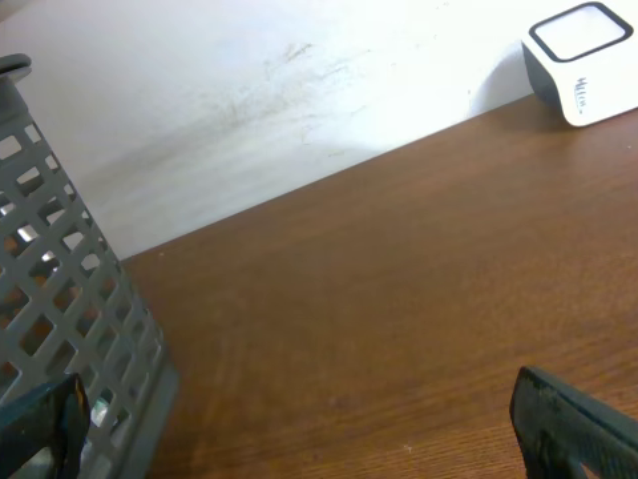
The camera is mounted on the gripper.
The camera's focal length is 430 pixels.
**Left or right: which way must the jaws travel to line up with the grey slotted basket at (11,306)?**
Left.

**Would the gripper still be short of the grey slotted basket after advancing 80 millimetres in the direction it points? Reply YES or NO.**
YES.

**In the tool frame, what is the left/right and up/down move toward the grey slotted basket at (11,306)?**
Left by 188 millimetres / down by 87 millimetres.

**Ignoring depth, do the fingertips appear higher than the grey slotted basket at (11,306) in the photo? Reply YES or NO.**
NO.

